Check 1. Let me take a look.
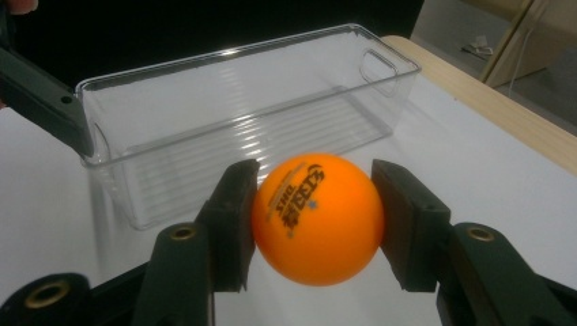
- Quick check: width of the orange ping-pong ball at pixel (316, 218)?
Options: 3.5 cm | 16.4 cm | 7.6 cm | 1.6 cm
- 3.5 cm
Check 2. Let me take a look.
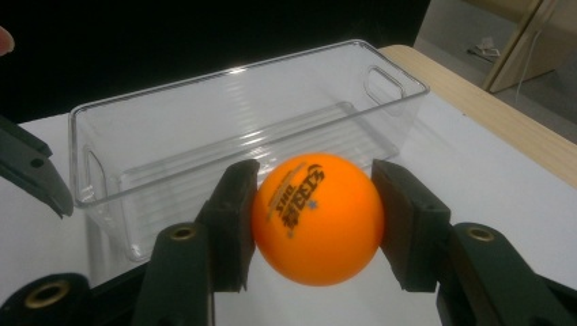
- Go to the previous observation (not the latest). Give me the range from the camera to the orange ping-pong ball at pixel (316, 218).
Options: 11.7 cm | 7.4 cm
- 7.4 cm
